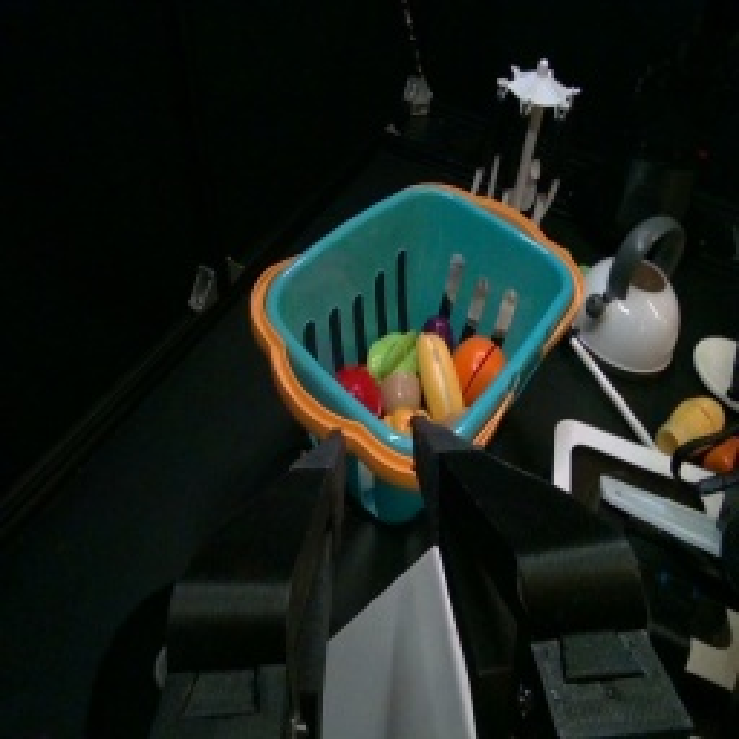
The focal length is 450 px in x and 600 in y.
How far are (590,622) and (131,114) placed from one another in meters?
0.418

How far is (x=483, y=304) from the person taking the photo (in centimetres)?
44.8

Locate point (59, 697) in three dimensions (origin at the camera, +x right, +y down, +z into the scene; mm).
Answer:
(-196, 153, 282)

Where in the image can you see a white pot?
[627, 301]

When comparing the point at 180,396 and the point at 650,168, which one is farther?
the point at 650,168

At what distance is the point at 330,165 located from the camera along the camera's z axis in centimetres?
66.0

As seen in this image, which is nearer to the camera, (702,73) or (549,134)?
(549,134)

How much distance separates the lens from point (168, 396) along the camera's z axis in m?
0.417

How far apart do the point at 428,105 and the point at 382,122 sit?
0.134 meters

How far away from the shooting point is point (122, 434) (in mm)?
392

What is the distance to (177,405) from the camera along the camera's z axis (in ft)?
1.354

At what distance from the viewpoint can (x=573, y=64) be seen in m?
0.737

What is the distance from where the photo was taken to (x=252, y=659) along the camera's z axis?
69 mm

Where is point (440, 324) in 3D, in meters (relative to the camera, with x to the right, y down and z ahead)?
(0.070, -0.036, 0.457)

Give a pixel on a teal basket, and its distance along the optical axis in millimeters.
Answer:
(402, 318), 475 millimeters

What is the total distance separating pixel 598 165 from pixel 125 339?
665 mm

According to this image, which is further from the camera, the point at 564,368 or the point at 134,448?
the point at 564,368

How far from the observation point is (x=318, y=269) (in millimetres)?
367

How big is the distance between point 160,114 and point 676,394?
0.540 metres
